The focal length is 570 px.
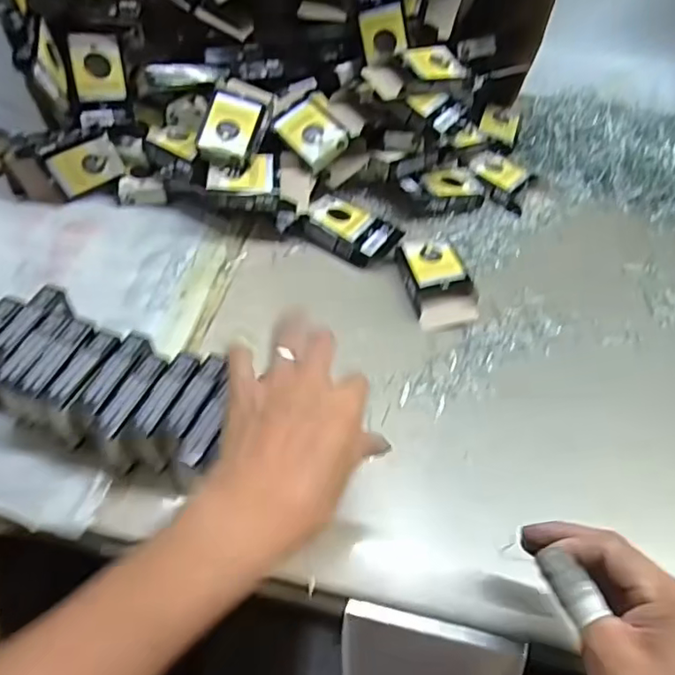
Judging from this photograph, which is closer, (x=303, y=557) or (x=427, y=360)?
(x=303, y=557)

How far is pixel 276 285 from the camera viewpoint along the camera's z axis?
55.0 centimetres

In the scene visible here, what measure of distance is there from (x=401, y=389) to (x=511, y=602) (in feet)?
0.589

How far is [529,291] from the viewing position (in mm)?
567

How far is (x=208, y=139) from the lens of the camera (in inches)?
21.67

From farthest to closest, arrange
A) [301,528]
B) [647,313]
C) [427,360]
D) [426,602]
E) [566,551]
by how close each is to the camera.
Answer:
1. [647,313]
2. [427,360]
3. [426,602]
4. [566,551]
5. [301,528]

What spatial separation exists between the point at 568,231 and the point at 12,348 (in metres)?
0.551

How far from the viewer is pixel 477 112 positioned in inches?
28.06

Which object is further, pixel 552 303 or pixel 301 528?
pixel 552 303

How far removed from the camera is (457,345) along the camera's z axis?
1.682 ft

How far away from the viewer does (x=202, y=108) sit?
0.579 m

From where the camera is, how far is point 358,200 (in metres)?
0.643

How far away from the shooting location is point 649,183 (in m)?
0.659

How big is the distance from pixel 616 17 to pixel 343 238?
561 mm

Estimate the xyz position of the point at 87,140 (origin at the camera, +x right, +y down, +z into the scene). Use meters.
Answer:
(-0.250, -0.198, 0.569)

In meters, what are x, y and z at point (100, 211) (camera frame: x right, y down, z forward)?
(-0.253, -0.134, 0.605)

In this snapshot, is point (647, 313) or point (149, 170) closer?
point (647, 313)

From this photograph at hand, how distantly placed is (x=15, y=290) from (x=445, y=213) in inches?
17.02

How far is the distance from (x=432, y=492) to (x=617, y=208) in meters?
0.437

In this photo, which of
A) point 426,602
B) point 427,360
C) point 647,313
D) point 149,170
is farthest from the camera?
point 149,170

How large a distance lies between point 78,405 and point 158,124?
0.368 metres

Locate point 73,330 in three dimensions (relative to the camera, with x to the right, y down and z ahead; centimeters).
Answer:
(-19.8, -0.5, 42.6)

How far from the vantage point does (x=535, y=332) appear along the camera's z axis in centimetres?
52.9
